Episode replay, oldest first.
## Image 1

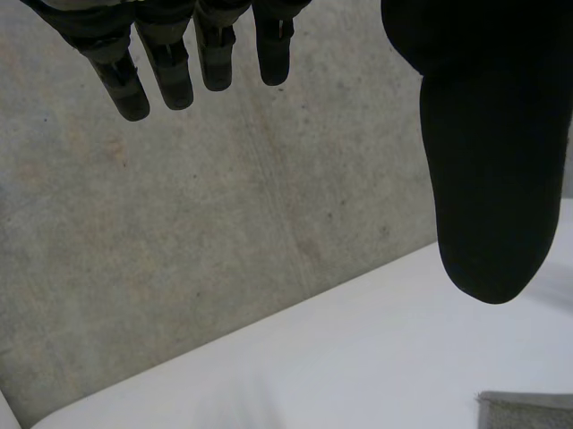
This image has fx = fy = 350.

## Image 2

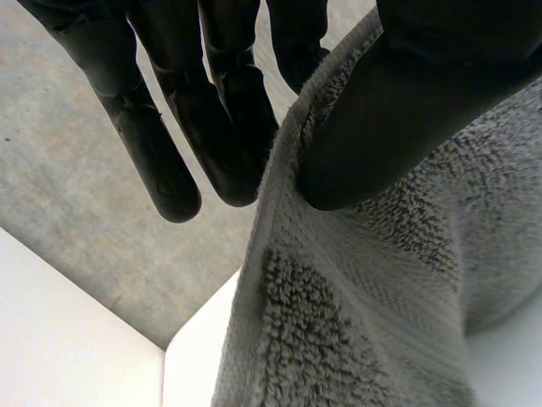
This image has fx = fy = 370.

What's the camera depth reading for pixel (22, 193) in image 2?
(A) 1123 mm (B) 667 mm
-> B
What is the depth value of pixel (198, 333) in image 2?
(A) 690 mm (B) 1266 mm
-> A
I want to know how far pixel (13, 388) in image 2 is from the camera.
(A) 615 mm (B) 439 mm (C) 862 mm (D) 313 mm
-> B
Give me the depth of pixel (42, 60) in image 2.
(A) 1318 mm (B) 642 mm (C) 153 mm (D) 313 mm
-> B
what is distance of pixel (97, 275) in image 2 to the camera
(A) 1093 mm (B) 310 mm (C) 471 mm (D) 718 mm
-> D
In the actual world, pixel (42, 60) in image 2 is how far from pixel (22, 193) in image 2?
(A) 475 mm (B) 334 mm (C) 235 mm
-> C
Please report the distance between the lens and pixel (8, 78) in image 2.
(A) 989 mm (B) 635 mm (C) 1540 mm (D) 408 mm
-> B
